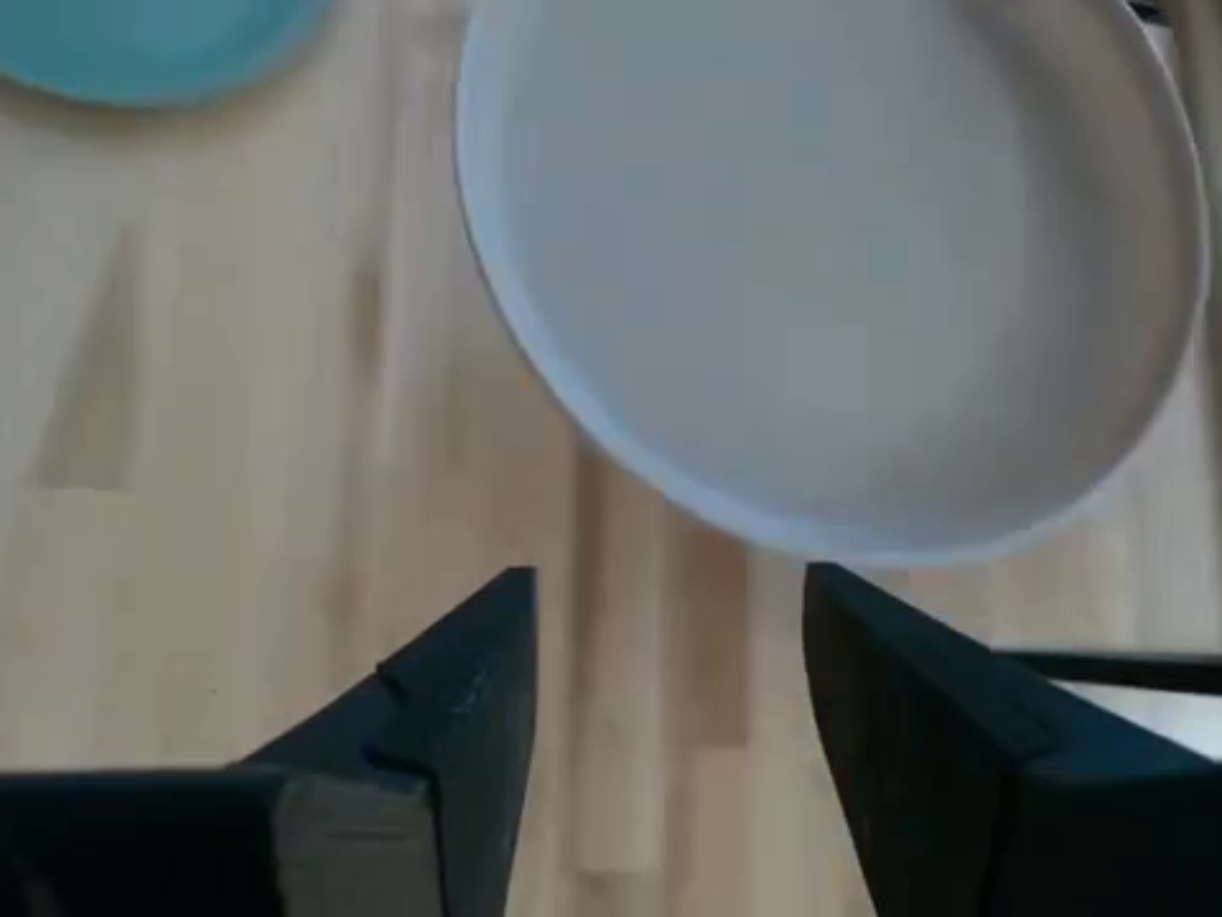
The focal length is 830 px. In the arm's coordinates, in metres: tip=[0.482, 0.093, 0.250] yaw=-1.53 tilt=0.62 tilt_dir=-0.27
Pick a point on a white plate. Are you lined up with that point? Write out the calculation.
White plate: pixel (833, 207)
Going straight down, the gripper lands at: (496, 637)
Offset right in the picture ~ 0.065 m
Offset up in the picture ~ 0.104 m
Picture right, in the arm's axes = (cos(yaw), sin(yaw)) = (cos(-1.53), sin(-1.53)) = (0.041, -0.999)
Picture up, in the arm's axes = (-sin(yaw), cos(yaw)) = (0.999, 0.041)
Move = offset right * picture right + offset up * picture up = 0.065 * (0.041, -0.999) + 0.104 * (0.999, 0.041) = (0.107, -0.061) m
Target = tip + move = (0.482, 0.093) + (0.107, -0.061) = (0.589, 0.032) m
Length of the move = sqrt(0.107**2 + (-0.061)**2) = 0.123 m
Lined up (within 0.02 m)? 0.123 >= 0.02, so no
